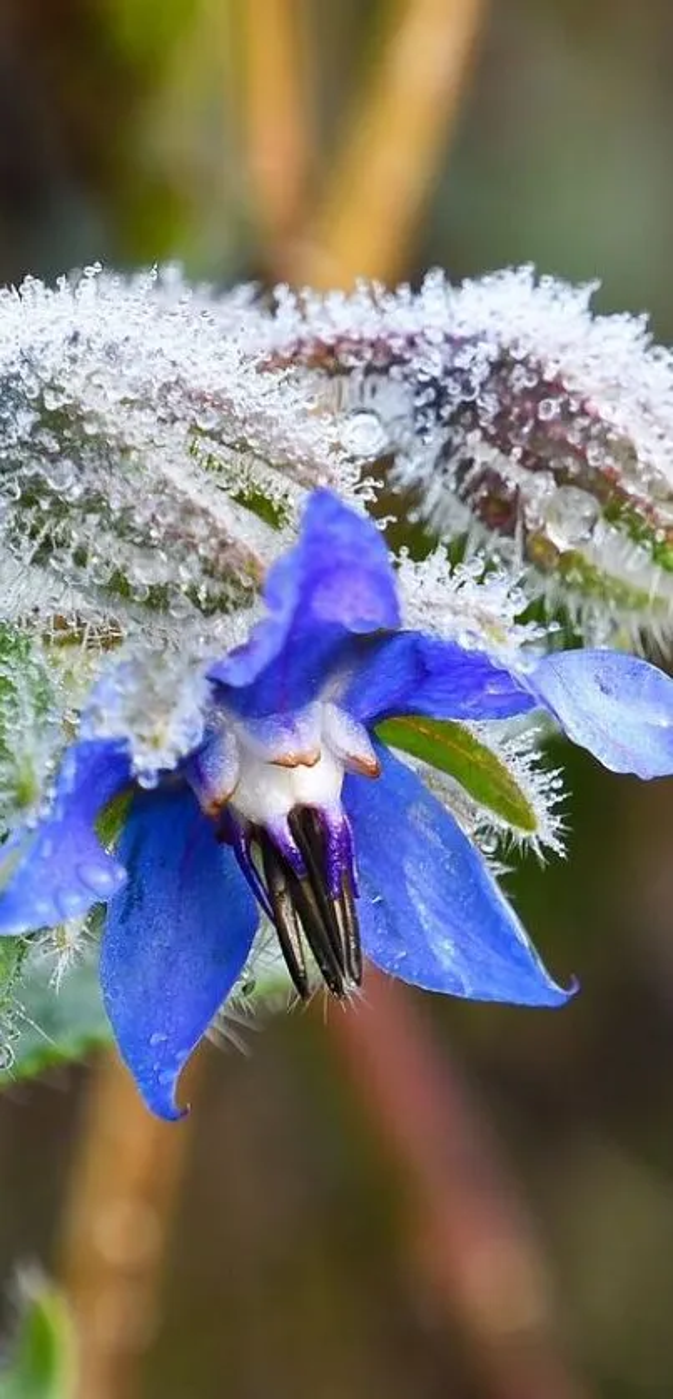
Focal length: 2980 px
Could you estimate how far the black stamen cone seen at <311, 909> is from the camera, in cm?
10.0
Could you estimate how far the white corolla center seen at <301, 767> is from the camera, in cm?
10.1
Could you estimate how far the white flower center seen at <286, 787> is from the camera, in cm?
10.1
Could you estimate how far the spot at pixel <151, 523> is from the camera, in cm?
9.9
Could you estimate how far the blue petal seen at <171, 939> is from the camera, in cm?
10.0
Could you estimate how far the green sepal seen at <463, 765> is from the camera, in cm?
10.4
